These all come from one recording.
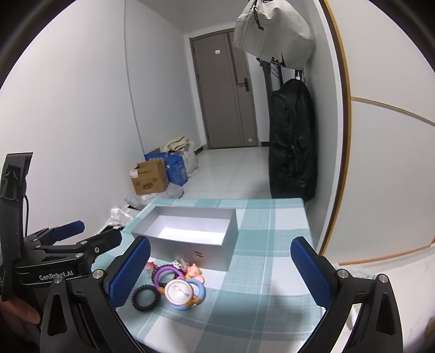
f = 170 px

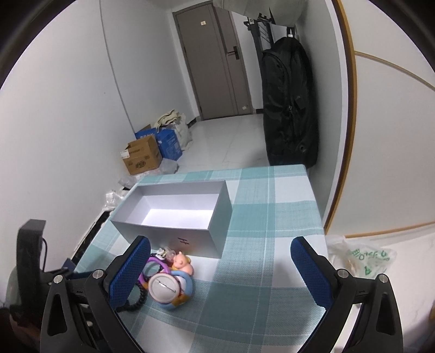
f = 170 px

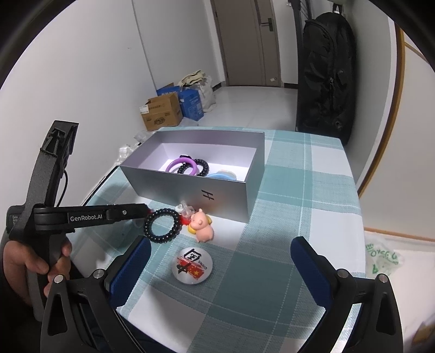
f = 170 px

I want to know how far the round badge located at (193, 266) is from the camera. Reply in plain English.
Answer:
It's roughly 151 mm from the lens.
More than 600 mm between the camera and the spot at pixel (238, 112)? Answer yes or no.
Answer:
yes
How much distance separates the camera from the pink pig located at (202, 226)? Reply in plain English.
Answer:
The depth is 172 mm.
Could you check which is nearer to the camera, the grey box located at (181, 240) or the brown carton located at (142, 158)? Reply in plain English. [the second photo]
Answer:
The grey box is in front.
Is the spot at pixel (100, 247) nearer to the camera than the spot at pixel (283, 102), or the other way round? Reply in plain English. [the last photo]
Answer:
That's the spot at pixel (100, 247).
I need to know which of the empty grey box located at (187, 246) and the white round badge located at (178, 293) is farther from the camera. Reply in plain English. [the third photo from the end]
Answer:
the empty grey box
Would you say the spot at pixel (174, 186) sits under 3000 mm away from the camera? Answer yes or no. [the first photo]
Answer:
yes
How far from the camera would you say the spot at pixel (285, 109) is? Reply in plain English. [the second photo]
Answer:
That's 387 mm.
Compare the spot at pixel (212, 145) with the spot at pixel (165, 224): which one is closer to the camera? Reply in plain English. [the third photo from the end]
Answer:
The spot at pixel (165, 224) is nearer the lens.
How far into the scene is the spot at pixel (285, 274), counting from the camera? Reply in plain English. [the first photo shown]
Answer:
221 mm, roughly.
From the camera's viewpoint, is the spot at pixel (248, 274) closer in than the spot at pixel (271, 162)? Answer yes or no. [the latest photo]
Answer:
yes
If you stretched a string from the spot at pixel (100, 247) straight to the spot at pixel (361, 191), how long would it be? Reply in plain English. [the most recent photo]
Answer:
About 555 mm.
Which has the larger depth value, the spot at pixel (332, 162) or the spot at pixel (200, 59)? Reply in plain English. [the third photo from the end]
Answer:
The farther one is the spot at pixel (200, 59).
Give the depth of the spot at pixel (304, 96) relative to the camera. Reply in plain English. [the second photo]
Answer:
About 356 mm from the camera.
